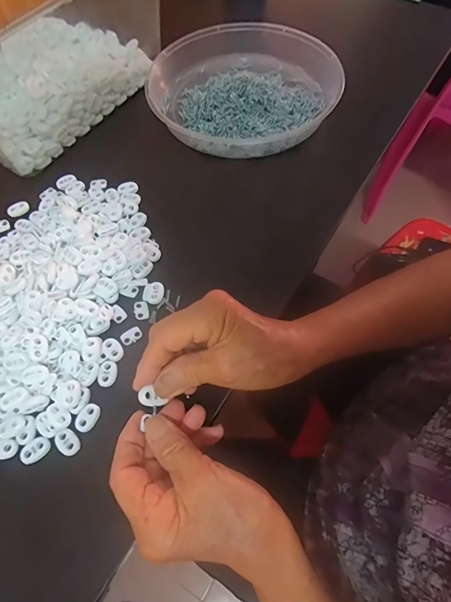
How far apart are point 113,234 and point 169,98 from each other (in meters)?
0.233

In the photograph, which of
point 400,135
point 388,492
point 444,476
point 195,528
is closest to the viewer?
point 195,528

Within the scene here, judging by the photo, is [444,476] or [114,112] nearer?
[444,476]

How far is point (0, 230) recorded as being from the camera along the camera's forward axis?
39.8 centimetres

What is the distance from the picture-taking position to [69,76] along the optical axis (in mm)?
444

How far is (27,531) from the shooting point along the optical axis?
0.328m

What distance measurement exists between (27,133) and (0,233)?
120mm

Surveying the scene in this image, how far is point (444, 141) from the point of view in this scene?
4.831ft

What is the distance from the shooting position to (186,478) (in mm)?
219

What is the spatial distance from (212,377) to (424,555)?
17.7 cm

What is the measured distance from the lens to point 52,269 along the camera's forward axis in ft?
1.142

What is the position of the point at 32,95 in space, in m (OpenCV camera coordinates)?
(-0.220, -0.234, 0.425)

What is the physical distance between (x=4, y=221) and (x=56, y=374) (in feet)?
0.649

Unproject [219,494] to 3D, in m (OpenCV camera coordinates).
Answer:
(-0.004, 0.111, 0.214)

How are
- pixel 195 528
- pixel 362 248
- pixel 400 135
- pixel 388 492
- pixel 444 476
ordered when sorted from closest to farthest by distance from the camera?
pixel 195 528
pixel 444 476
pixel 388 492
pixel 400 135
pixel 362 248

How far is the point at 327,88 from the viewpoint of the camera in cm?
48.0

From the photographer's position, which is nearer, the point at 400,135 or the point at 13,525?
the point at 13,525

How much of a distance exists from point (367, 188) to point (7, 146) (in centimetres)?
109.5

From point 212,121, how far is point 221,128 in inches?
0.63

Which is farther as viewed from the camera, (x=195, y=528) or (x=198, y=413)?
(x=198, y=413)

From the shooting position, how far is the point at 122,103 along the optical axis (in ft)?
1.610

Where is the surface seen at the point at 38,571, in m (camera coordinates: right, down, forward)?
(-0.156, 0.225, 0.311)

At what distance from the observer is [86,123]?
45.9 centimetres
